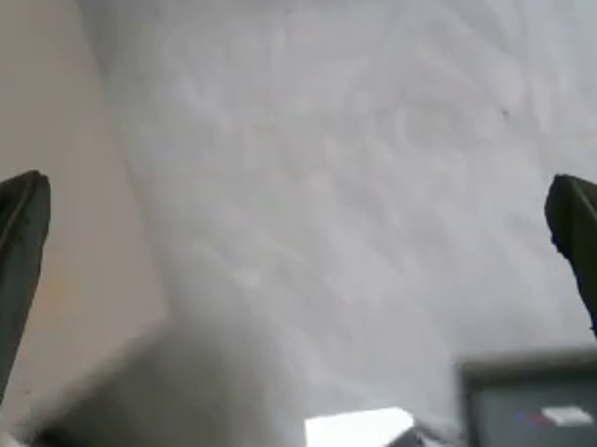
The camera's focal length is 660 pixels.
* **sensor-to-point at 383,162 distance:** 78 cm.
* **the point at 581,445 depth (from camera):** 78 cm.
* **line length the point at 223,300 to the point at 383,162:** 24 cm.
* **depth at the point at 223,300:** 76 cm.
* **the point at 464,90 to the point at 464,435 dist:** 40 cm.
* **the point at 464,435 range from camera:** 78 cm.
